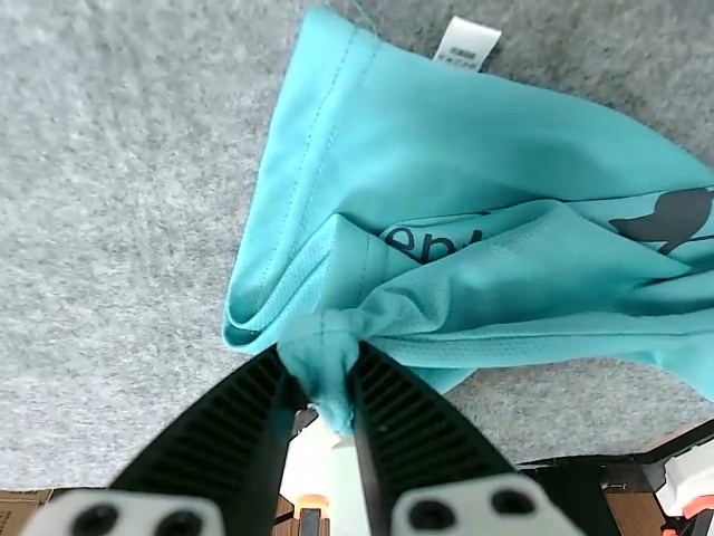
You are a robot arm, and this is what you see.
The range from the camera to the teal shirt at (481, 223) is 17 centimeters.
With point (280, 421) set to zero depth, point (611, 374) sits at 13 centimeters.
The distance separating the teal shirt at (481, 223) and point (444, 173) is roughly 2 centimeters.
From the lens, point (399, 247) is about 17 centimeters away.
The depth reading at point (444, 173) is 16 centimeters.
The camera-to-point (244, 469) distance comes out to 9 centimeters.
